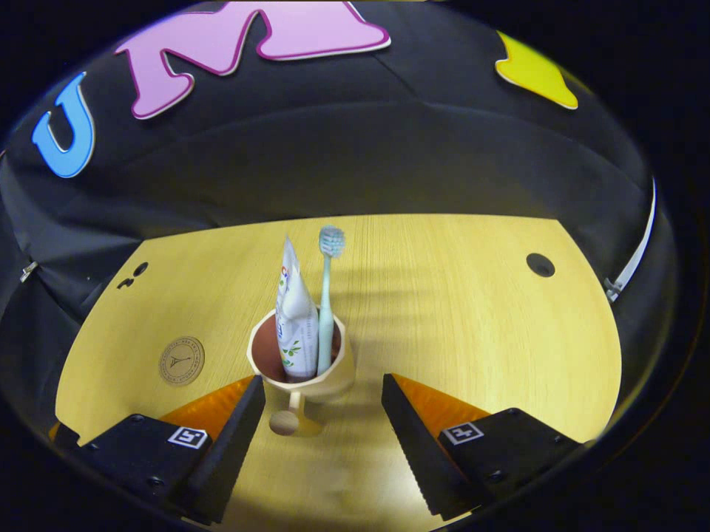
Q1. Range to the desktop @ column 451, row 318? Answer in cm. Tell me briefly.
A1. Approximately 26.7 cm.

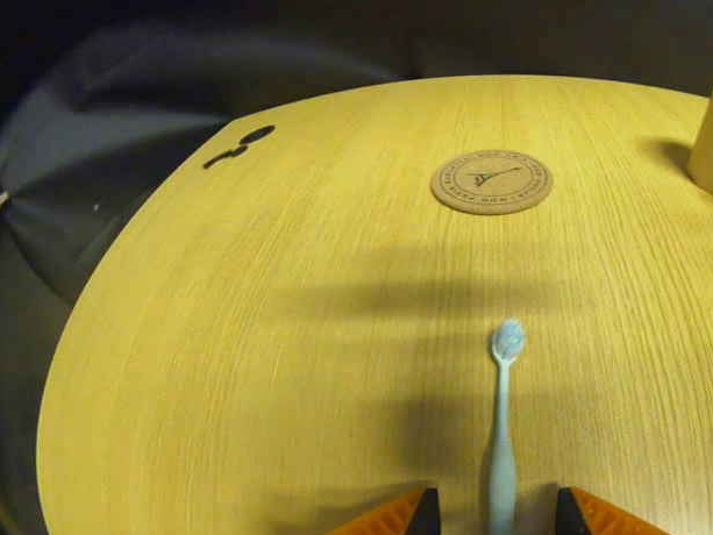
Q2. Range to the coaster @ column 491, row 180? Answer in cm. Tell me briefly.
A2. Approximately 26.2 cm.

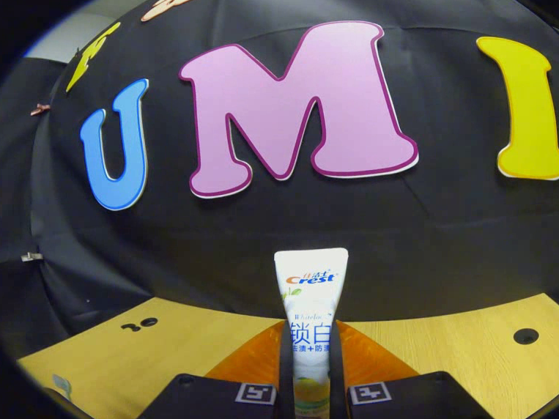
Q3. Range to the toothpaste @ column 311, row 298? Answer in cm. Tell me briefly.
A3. Approximately 12.6 cm.

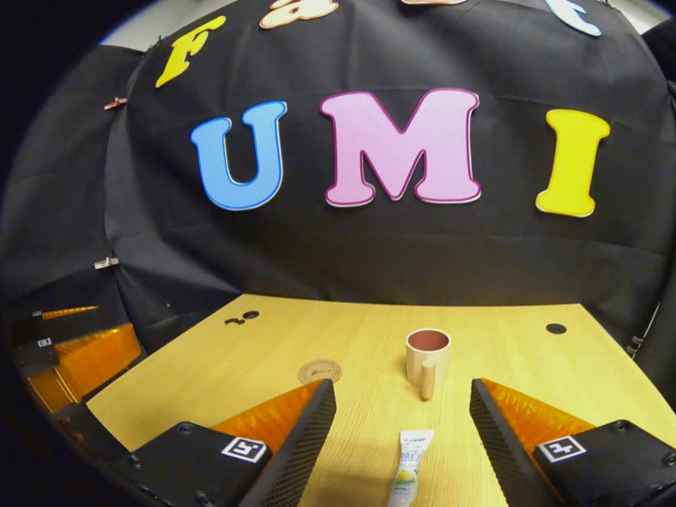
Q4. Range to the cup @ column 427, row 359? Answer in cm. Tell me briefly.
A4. Approximately 37.1 cm.

